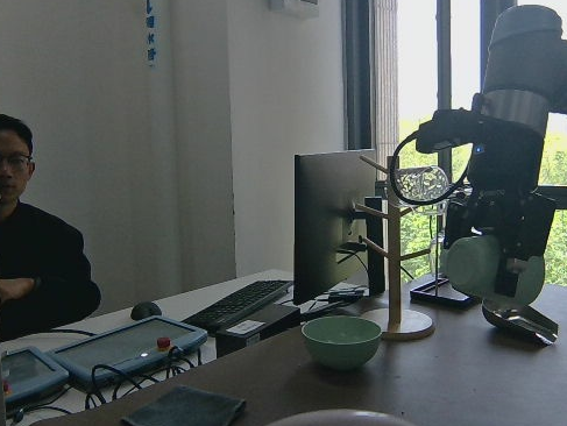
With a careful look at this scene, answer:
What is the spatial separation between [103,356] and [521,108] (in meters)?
0.98

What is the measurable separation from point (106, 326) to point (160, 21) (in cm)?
167.2

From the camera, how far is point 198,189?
2.66 meters

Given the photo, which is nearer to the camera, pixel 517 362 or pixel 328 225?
pixel 517 362

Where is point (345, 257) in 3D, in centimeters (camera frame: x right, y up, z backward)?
(15.1, -11.0, -132.9)

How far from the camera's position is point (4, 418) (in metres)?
0.68

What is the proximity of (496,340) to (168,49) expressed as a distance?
2.15m

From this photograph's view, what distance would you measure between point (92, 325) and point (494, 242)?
3.915 ft

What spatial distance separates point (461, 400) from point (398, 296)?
0.31 m

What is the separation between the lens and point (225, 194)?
256.4 centimetres

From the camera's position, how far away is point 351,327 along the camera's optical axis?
95.5cm

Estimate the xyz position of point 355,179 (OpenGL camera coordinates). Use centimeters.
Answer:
(18.2, 8.4, -135.5)

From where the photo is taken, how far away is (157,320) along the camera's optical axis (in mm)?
1386

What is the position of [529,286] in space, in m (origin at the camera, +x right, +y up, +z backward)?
(0.229, -0.069, -0.501)

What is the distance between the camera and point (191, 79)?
2593 mm

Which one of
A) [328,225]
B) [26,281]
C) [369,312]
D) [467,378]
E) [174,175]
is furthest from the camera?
[174,175]

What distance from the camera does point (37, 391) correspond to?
1.03 meters

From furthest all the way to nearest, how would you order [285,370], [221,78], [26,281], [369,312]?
[221,78], [26,281], [369,312], [285,370]

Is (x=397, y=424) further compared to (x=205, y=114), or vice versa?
(x=205, y=114)

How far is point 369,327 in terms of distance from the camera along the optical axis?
93.1cm

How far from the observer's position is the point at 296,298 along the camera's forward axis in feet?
3.71

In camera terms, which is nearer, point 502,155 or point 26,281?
point 502,155

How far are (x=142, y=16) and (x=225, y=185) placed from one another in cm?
98.8
